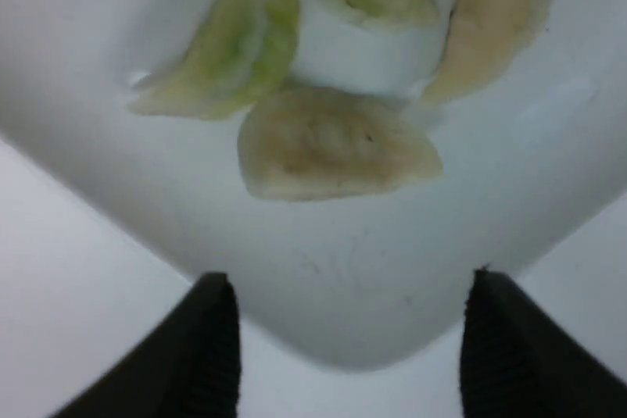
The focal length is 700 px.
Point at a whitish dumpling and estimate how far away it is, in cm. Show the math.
Position in the image: (338, 147)
Endpoints: (238, 149), (420, 129)
Size in pixels = sqrt((420 - 238)**2 + (149 - 129)**2) = 183 px
True size ~ 5.3 cm
Distance from the camera = focal length * true size / size in pixels = 700 * 5.3 / 183 = 20.3 cm
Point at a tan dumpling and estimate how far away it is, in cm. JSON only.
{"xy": [501, 17], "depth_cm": 18.1}
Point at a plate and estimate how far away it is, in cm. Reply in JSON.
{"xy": [32, 17], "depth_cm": 16.9}
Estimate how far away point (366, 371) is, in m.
0.239
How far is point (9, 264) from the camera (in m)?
0.201
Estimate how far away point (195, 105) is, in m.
0.174
